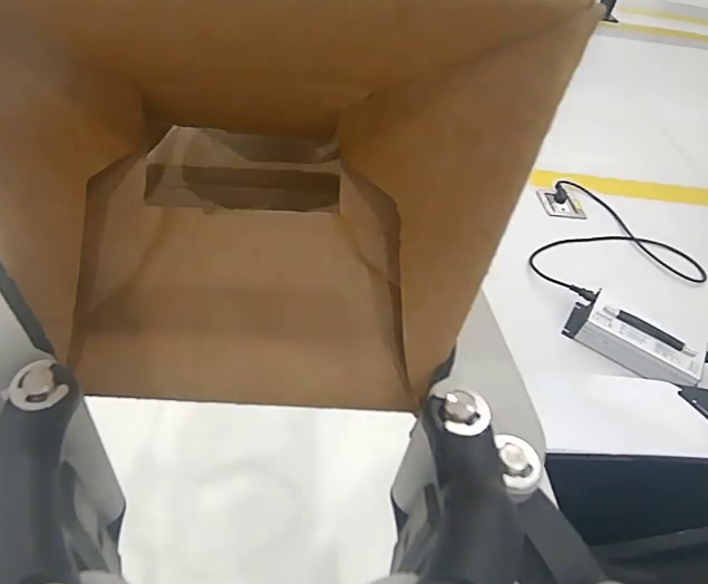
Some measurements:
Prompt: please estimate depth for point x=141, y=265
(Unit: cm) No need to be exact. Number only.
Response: 10

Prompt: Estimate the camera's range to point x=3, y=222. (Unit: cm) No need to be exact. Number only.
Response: 7

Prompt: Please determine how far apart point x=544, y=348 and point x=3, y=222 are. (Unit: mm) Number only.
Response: 1325

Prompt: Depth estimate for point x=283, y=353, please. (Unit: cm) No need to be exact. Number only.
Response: 11

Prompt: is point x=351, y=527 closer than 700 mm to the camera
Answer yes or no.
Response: yes

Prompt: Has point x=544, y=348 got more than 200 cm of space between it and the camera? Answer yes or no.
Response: no

